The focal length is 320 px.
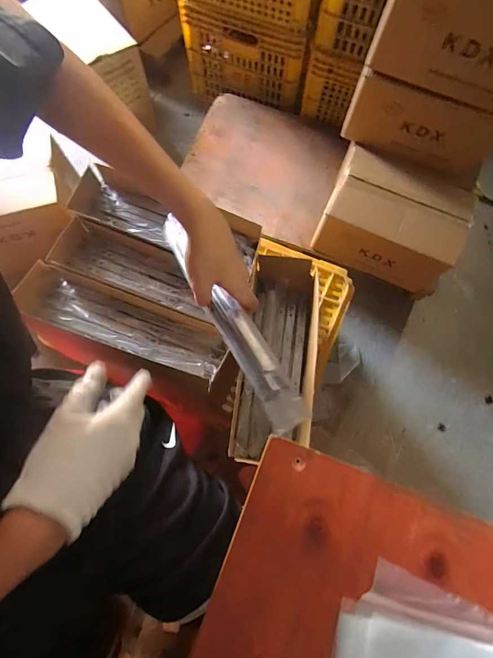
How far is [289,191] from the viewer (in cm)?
97.3

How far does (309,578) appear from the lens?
0.255 meters

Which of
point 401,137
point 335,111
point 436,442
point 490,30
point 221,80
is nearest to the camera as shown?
point 490,30

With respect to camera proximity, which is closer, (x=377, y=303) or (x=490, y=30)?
(x=490, y=30)

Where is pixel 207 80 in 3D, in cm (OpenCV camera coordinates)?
(-14.0, -88.5, 114.4)

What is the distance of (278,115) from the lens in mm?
1030

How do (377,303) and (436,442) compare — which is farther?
(377,303)

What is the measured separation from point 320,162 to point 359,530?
99.5cm

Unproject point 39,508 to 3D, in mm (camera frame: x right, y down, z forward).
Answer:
(-149, 129, 232)

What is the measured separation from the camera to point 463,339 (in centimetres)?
100.1

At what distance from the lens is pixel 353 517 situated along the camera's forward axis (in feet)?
0.872

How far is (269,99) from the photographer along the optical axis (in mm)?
1082

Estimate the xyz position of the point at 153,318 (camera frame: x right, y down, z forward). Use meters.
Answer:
(-0.154, -0.017, 0.530)

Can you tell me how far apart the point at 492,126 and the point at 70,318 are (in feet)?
2.876

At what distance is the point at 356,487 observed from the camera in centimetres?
27.2

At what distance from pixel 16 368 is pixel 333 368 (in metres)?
0.823

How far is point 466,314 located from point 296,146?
758mm

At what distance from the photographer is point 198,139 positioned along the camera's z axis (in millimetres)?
1042

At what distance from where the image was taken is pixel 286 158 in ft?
3.289

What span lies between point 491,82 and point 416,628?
31.42 inches

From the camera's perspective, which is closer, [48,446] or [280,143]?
[48,446]

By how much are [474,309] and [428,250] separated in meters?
0.435

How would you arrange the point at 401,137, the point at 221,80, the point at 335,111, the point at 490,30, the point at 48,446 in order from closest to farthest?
the point at 48,446 → the point at 490,30 → the point at 401,137 → the point at 335,111 → the point at 221,80
